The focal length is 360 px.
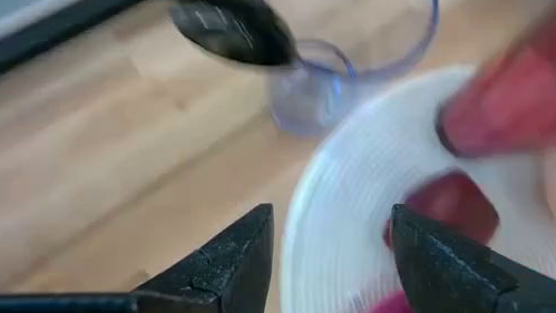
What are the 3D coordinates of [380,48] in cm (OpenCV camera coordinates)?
(9.3, -9.8, 32.0)

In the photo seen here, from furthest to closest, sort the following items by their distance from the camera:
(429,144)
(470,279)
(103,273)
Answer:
(429,144) > (103,273) > (470,279)

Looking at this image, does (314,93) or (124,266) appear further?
(314,93)

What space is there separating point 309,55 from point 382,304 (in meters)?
0.21

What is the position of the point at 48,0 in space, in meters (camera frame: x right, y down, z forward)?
(-0.183, -0.125, 0.298)

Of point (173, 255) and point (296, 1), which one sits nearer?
point (173, 255)

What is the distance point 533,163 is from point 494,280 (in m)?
0.31

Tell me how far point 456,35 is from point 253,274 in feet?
1.10

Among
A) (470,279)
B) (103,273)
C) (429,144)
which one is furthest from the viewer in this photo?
(429,144)

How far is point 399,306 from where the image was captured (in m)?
0.26

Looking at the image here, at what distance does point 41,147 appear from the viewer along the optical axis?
0.28 metres

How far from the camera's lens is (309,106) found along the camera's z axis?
0.30 meters

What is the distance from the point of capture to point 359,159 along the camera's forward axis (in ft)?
0.97

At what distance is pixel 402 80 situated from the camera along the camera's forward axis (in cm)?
31.5

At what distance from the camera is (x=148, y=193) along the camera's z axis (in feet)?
0.93

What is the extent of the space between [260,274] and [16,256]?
0.858ft

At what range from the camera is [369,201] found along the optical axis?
29.1 centimetres

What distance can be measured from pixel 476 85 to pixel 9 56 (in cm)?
34.8

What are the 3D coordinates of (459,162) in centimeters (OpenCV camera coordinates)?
(15.7, 0.5, 30.2)

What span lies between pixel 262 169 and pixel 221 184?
0.03 meters

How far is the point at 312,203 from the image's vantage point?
28.7 cm

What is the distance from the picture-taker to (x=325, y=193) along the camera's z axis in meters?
0.29

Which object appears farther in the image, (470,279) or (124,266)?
(124,266)
